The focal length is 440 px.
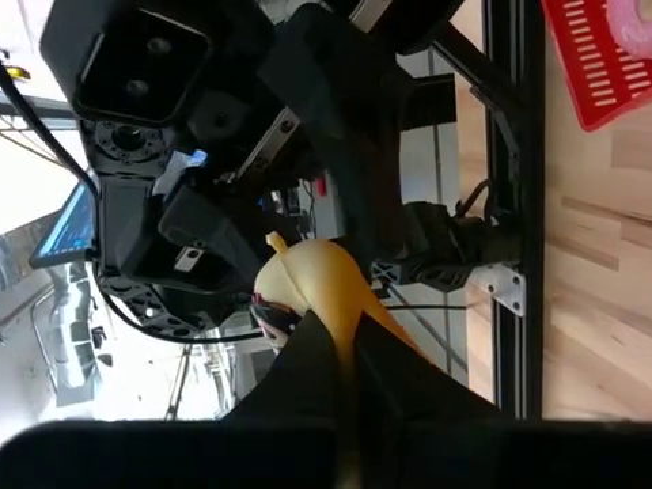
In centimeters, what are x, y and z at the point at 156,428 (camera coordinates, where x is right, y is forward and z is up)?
(-1.3, 3.4, -1.5)

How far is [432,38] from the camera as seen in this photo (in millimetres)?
187

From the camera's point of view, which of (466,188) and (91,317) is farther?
(91,317)

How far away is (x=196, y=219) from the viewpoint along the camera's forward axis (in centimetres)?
18.2

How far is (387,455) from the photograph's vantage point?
68 millimetres

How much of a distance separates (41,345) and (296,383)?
413.9 centimetres

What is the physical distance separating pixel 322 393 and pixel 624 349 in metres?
0.42

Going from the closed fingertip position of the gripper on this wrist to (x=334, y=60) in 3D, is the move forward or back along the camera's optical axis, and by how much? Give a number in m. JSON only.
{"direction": "forward", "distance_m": 0.039}

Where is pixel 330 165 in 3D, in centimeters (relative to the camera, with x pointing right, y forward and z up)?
(0.1, 14.4, 2.6)

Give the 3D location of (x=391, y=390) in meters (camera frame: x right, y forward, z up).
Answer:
(0.010, 0.067, -0.022)

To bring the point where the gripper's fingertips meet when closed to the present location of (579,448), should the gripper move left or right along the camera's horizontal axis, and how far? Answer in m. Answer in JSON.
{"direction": "right", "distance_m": 0.017}

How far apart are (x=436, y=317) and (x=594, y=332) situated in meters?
2.87

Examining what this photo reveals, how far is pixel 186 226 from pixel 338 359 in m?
0.12

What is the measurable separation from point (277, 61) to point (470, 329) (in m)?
0.59

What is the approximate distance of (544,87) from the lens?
43.3 cm

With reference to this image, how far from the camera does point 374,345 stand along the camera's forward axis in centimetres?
8.4

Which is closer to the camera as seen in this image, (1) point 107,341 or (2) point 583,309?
(2) point 583,309

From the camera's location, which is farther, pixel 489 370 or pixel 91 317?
pixel 91 317

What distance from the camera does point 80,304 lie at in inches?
138.52

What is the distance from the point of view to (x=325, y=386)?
6.7 cm

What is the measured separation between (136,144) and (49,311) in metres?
3.89

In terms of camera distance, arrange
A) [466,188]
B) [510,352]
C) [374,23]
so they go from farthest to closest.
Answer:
1. [466,188]
2. [510,352]
3. [374,23]

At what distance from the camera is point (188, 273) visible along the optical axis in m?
0.23

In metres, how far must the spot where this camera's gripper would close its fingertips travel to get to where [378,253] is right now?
0.03

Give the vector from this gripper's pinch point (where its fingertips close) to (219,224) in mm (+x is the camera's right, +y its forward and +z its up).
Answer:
(-46, 65, 28)

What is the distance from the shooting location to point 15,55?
3.25 meters

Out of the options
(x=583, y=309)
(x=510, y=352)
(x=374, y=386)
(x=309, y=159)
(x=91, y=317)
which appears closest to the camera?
(x=374, y=386)
